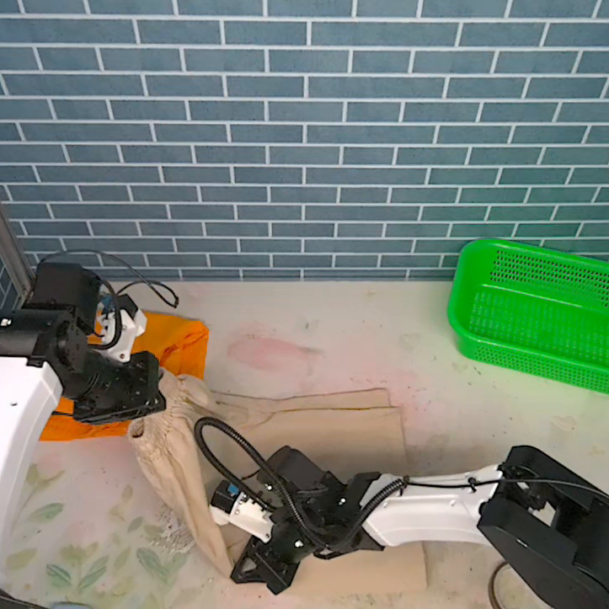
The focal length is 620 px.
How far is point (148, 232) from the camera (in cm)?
120.5
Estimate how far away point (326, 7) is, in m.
0.878
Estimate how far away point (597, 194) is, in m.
1.132
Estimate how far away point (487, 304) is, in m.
1.213
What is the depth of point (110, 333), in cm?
69.2
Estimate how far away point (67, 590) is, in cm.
86.0
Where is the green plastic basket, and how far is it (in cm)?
(582, 323), 118.0 cm
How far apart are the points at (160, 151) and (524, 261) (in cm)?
70.7
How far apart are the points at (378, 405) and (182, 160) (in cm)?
54.2
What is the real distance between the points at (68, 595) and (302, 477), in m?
0.393
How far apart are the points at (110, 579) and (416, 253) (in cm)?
79.9
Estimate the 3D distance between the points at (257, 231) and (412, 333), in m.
0.355
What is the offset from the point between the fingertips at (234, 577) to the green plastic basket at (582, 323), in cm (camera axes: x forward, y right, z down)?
32.4, 62.8, -35.9
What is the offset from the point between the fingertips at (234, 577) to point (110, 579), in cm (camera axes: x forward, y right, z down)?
1.4, -17.5, 0.9
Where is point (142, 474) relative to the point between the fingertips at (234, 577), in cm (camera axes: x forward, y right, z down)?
-9.6, -10.2, -16.3
